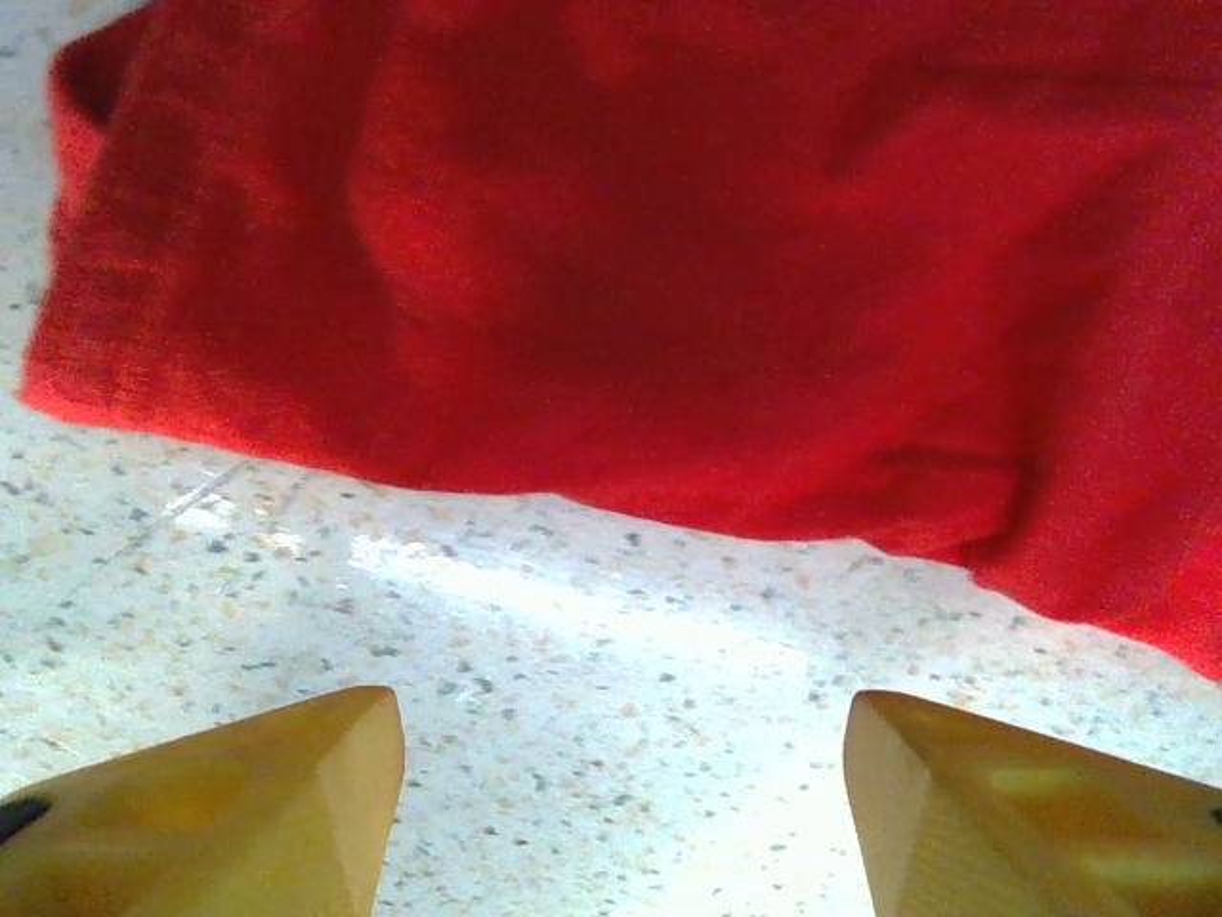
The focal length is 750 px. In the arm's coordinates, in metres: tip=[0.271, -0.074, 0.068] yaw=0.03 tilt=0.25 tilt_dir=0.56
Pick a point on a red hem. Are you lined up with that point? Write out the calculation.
Red hem: at (119, 287)
Going straight down, the gripper lands at: (560, 534)
Gap right in the picture ≈ -0.056 m
Gap up in the picture ≈ 0.054 m
Picture right, in the arm's axes = (cos(yaw), sin(yaw)) = (cos(0.03), sin(0.03)) = (1.000, 0.030)
Picture up, in the arm's axes = (-sin(yaw), cos(yaw)) = (-0.030, 1.000)
Move = gap right × picture right + gap up × picture up = -0.056 × (1.000, 0.030) + 0.054 × (-0.030, 1.000) = (-0.058, 0.052) m
Target = tip + move = (0.271, -0.074) + (-0.058, 0.052) = (0.213, -0.022) m
Length of the move = √((-0.058)² + 0.052²) = 0.078 m
Lined up (within 0.02 m)? 0.078 ≥ 0.02, so no
